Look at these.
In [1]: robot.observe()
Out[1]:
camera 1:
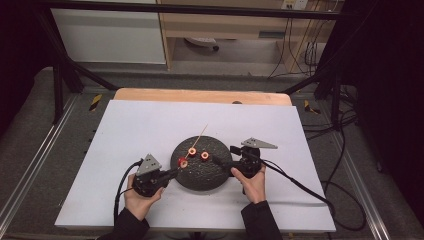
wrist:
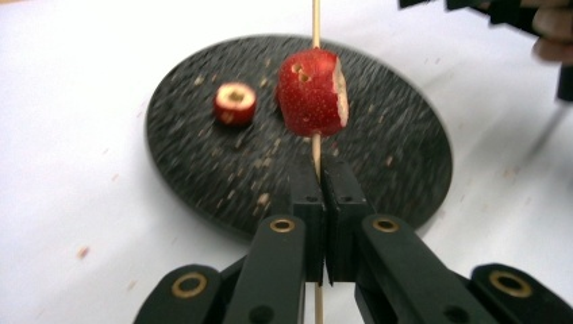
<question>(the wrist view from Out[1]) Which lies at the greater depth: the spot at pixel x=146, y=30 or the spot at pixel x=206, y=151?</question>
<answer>the spot at pixel x=146, y=30</answer>
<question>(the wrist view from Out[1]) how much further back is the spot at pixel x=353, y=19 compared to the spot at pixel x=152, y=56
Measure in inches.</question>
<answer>4.0 in</answer>
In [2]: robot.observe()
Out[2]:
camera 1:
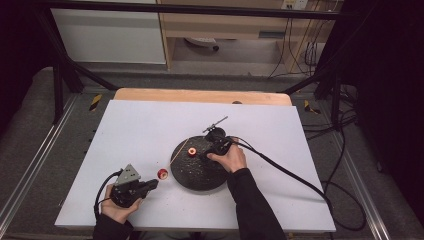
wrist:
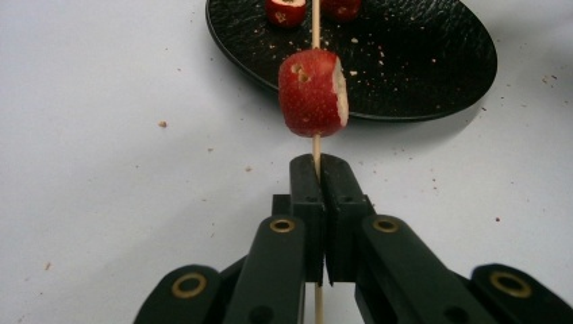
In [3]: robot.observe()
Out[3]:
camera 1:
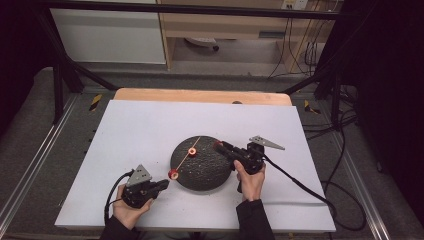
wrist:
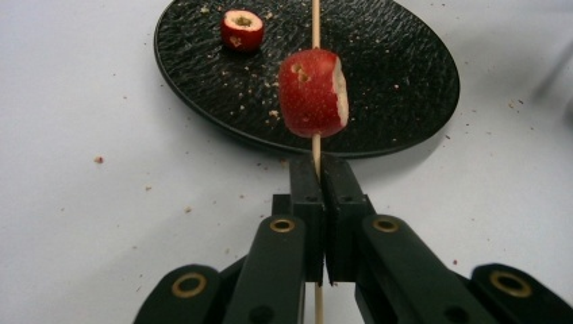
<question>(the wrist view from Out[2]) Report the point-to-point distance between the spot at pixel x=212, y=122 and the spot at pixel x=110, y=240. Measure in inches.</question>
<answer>3.1 in</answer>
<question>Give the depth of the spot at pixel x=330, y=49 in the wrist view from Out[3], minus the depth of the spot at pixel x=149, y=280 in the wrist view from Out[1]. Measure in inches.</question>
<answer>3.1 in</answer>
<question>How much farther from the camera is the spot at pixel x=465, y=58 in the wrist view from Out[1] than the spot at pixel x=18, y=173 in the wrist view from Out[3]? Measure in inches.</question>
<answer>7.6 in</answer>
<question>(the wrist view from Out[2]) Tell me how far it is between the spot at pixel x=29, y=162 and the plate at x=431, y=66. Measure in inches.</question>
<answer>9.7 in</answer>
